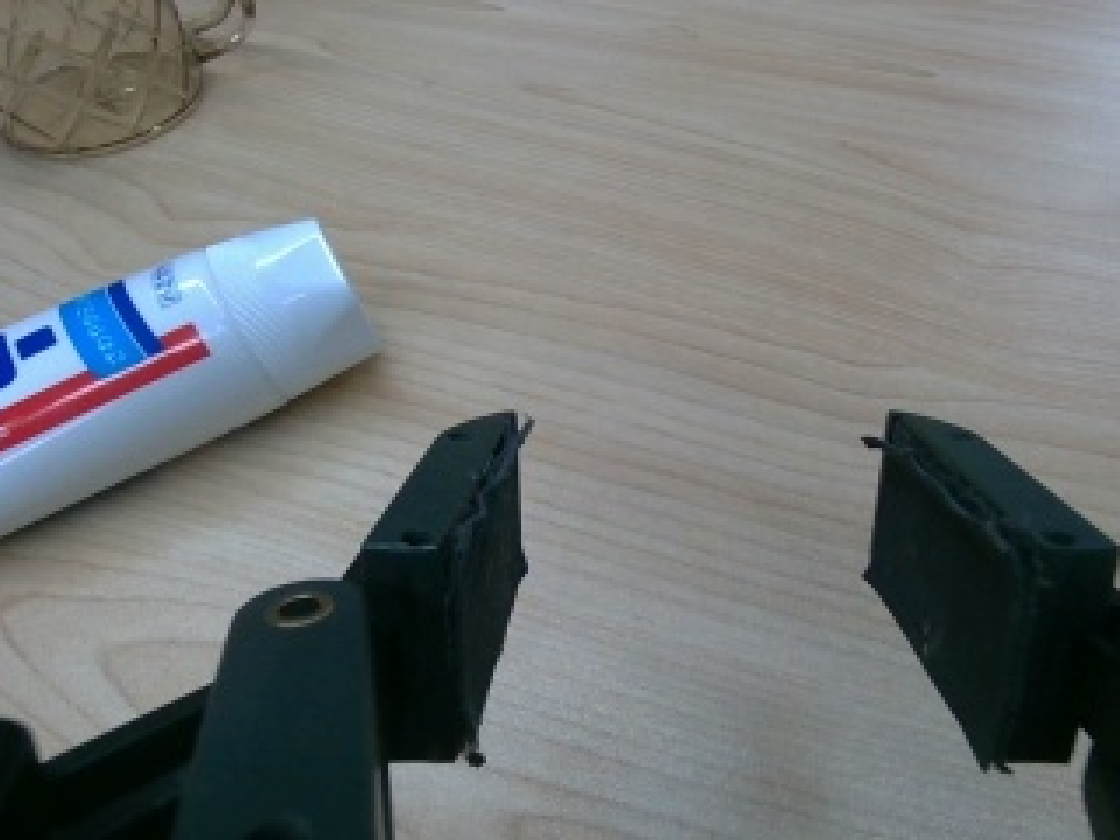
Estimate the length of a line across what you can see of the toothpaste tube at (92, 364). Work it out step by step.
True size ≈ 3.7 cm
Opposite edges: (66, 307), (141, 469)
Size in the image = sqrt((141 - 66)^2 + (469 - 307)^2) = 179 px
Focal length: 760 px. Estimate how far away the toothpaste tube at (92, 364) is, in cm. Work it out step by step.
Depth = focal length * true size / size in the image = 760 * 3.7 / 179 = 15.7 cm
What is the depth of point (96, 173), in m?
0.250
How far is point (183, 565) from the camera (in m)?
0.163
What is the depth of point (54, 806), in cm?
6.1
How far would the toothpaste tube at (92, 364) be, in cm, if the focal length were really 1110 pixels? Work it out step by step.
Depth = focal length * true size / size in the image = 1110 * 3.7 / 179 = 22.9 cm
